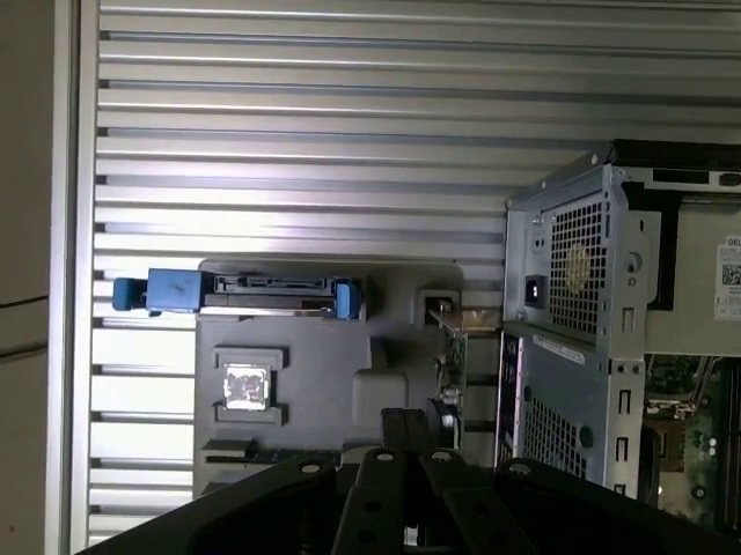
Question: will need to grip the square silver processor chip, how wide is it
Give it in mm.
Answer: 36 millimetres

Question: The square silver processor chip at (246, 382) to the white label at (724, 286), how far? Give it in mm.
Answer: That's roughly 315 millimetres.

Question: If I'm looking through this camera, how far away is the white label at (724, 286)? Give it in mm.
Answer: Approximately 224 millimetres.

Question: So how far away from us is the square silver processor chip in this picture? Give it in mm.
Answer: About 361 millimetres from the camera.

